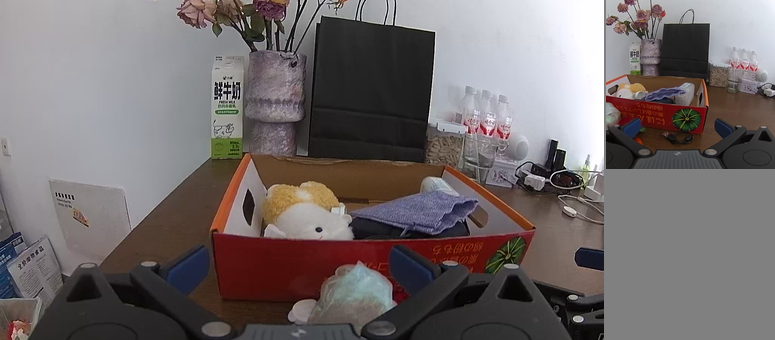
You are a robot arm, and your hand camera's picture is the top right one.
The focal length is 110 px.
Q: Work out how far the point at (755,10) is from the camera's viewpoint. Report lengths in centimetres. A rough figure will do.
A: Approximately 53 centimetres.
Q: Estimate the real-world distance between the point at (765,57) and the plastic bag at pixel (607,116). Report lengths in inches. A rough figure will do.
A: The distance is about 32 inches.
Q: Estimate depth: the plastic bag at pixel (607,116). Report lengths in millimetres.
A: 178 millimetres from the camera.
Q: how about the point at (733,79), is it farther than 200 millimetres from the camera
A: yes
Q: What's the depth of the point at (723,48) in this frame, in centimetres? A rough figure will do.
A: 64 centimetres, roughly.
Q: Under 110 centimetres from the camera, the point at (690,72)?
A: yes
